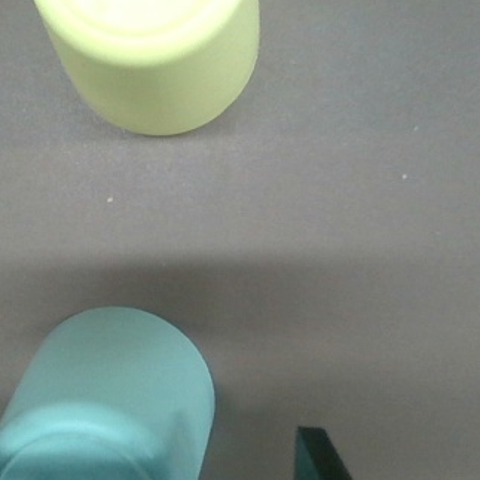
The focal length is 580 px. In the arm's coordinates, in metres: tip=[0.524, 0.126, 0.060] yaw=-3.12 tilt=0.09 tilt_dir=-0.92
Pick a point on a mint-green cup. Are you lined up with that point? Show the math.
Mint-green cup: pixel (91, 470)
Going straight down, the gripper lands at: (132, 441)
Offset right in the picture ≈ -0.008 m
Offset up in the picture ≈ 0.003 m
Picture right, in the arm's axes = (cos(yaw), sin(yaw)) = (cos(-3.12), sin(-3.12)) = (-1.000, -0.022)
Picture up, in the arm's axes = (-sin(yaw), cos(yaw)) = (0.022, -1.000)
Move = offset right * picture right + offset up * picture up = -0.008 * (-1.000, -0.022) + 0.003 * (0.022, -1.000) = (0.008, -0.003) m
New position = tip + move = (0.524, 0.126) + (0.008, -0.003) = (0.532, 0.123) m
Length of the move = sqrt(0.008^2 + (-0.003)^2) = 0.009 m
Lined up (within 0.02 m)? 0.009 < 0.02, so yes
